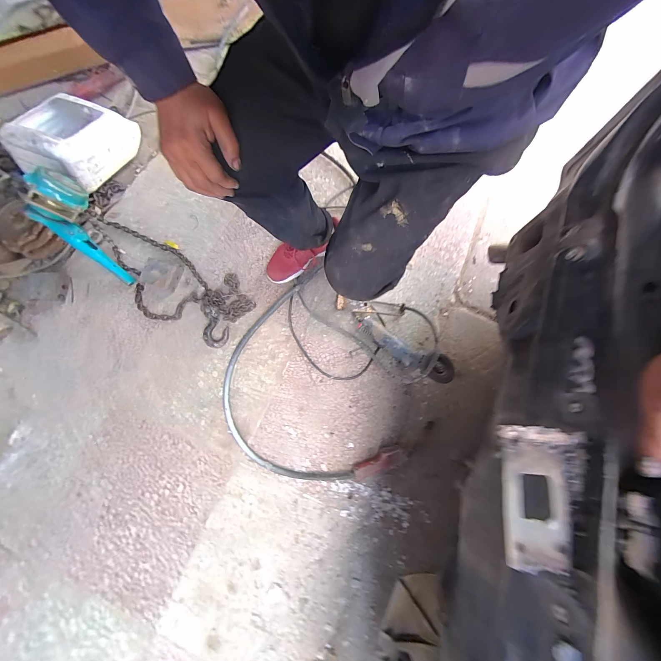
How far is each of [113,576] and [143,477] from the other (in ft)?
0.738

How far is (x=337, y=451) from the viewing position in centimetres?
77.2

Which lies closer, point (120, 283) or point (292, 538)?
point (292, 538)

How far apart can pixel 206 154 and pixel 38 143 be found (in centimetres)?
81.6

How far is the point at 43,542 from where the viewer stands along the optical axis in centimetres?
71.5

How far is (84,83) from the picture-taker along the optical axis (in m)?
1.125

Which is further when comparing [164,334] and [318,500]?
[164,334]

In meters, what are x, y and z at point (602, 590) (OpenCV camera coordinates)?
(0.256, 0.245, 0.263)

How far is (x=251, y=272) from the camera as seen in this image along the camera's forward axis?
3.004 feet

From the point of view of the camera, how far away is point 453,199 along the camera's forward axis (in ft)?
1.588

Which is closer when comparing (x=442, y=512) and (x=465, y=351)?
(x=442, y=512)

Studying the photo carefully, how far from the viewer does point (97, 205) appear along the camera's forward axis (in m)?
0.921

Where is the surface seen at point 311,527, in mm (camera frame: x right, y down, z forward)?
(-48, 509, 722)

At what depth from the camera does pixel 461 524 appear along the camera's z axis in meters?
0.539

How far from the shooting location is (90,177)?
2.834 feet

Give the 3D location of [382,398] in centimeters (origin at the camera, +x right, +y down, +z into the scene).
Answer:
(15.2, 19.7, 81.2)

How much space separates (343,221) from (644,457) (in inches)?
19.83

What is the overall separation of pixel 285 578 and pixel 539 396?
2.374 ft

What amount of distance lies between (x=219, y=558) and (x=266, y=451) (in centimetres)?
26.9

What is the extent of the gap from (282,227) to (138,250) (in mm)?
561

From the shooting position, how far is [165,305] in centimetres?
87.0
